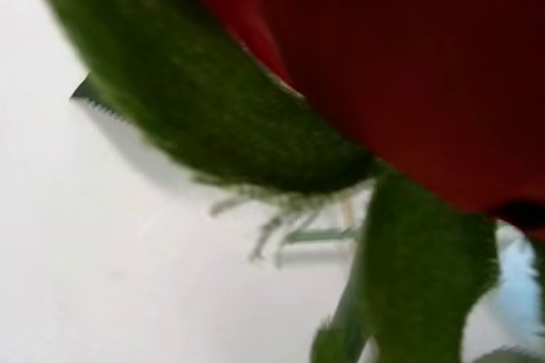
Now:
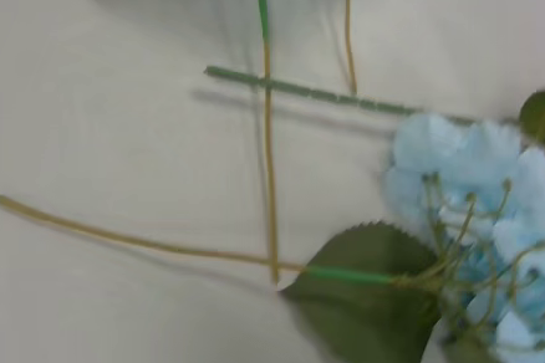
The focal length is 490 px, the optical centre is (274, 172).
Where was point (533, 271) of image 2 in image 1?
out of view
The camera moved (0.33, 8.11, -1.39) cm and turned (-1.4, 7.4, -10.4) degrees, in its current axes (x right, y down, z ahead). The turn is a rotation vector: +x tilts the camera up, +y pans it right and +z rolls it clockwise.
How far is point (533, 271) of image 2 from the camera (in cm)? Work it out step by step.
Same point in image 1: out of view, so can't triangulate
Depth ≈ 24.7 cm
